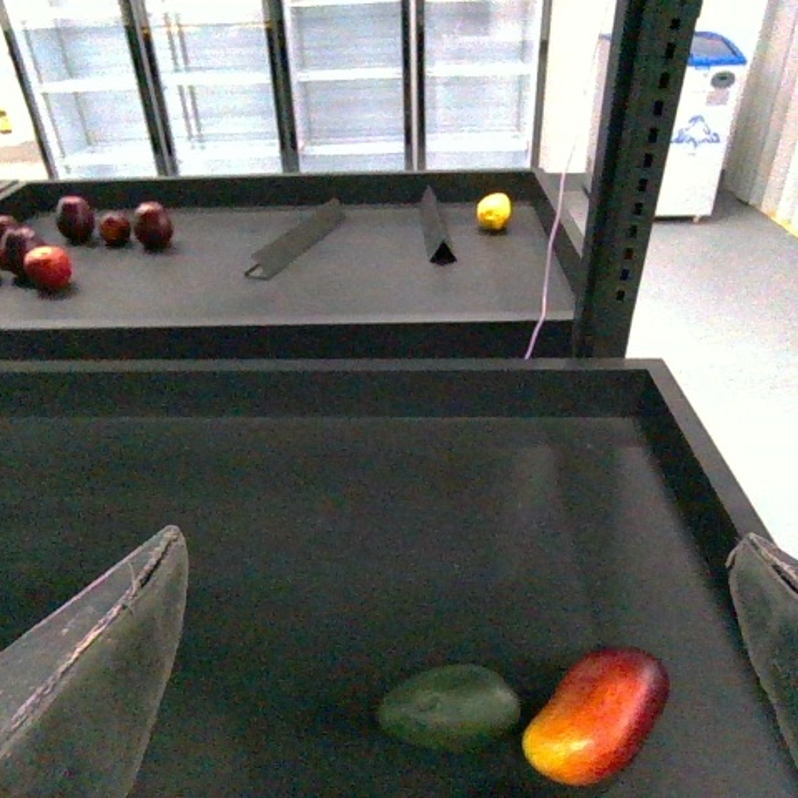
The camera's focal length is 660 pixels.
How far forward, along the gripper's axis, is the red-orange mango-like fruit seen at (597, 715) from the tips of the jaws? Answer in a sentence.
The gripper's remaining advance to be level with the red-orange mango-like fruit seen at (597, 715) is 20.3 centimetres.
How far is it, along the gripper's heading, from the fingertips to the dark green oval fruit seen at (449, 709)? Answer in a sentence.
The along-axis distance from the fingertips to the dark green oval fruit seen at (449, 709) works out to 21.3 centimetres.
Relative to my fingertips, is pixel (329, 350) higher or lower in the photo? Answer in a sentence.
In the photo, pixel (329, 350) appears higher than the fingertips.
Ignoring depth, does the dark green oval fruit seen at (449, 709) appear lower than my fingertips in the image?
Yes.
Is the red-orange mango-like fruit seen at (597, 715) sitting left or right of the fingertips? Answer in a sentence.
From the hand's current position, the red-orange mango-like fruit seen at (597, 715) is to the right.
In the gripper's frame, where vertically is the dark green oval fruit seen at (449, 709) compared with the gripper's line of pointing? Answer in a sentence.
Measured in the wrist cam image, the dark green oval fruit seen at (449, 709)'s vertical distance from the end effector's aim line is 33.7 centimetres down.
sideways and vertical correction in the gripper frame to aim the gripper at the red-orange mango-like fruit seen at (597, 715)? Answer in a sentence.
In the gripper's own frame, pointing the fingers straight at the red-orange mango-like fruit seen at (597, 715) calls for a shift of 12.1 centimetres right and 33.1 centimetres down.
